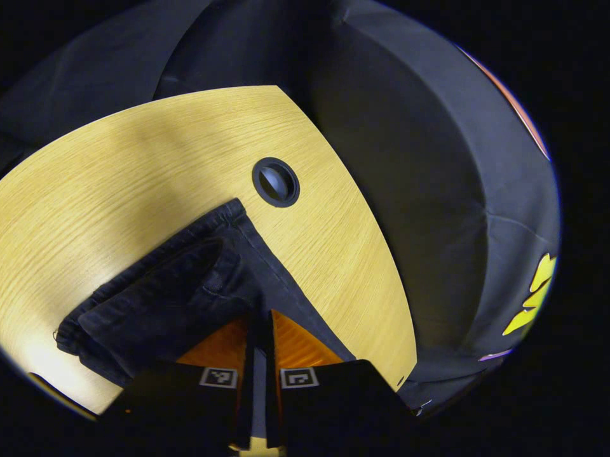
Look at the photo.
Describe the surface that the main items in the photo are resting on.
It is a light wooden tabletop with a visible grain.
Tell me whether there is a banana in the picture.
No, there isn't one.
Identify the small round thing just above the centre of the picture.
It is a dark-rimmed round hole or fitting, like a cable grommet.
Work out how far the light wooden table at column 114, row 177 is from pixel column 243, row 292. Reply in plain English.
Straight-line distance, the light wooden table at column 114, row 177 to pixel column 243, row 292: 151 mm.
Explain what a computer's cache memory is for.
It keeps frequently used data close to the processor so that it can be accessed quickly.
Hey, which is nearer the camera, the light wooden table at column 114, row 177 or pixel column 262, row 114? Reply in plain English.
Comparing the light wooden table at column 114, row 177 and pixel column 262, row 114, the smaller distance from the camera belongs to the light wooden table at column 114, row 177.
